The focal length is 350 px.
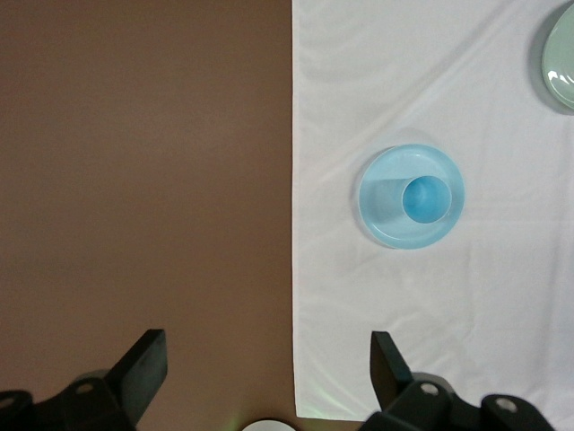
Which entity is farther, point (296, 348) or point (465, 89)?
point (296, 348)

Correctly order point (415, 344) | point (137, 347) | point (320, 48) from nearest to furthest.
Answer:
point (137, 347) → point (320, 48) → point (415, 344)

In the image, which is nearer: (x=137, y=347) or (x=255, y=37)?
(x=137, y=347)

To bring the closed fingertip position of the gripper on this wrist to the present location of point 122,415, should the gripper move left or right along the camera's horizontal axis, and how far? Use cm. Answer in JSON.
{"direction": "left", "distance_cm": 3.2}

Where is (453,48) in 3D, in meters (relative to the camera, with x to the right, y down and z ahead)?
(0.274, -0.286, 0.576)

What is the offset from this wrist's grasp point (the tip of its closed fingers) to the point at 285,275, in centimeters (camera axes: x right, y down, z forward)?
(0.3, 4.1, 48.3)

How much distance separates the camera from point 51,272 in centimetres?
65.7

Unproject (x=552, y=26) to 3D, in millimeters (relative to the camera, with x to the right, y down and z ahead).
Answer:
(430, -316, 568)

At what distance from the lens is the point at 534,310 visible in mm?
646

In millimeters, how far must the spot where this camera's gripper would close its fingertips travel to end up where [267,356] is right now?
552

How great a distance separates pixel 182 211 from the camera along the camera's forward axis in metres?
0.633

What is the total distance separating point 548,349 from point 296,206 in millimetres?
553

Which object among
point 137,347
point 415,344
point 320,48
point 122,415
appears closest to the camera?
point 122,415

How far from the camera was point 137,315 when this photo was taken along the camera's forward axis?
0.668 meters

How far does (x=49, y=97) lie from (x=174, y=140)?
0.759 ft

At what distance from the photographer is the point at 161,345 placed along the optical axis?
0.481 feet

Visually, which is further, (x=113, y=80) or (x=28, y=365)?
(x=28, y=365)

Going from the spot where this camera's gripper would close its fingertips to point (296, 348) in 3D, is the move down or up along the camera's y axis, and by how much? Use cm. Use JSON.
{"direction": "down", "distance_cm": 18.9}

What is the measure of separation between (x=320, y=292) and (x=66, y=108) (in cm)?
56.3

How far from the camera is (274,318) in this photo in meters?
0.662

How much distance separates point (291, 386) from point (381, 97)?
56.7cm

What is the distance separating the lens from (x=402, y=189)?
2.007 ft

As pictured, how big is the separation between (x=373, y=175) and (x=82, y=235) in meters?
0.547

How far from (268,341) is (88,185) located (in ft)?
1.456

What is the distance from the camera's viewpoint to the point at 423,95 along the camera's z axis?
1.935 feet

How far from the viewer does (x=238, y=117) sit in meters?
0.604

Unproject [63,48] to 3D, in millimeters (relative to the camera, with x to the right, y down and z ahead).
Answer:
(-390, -295, 593)
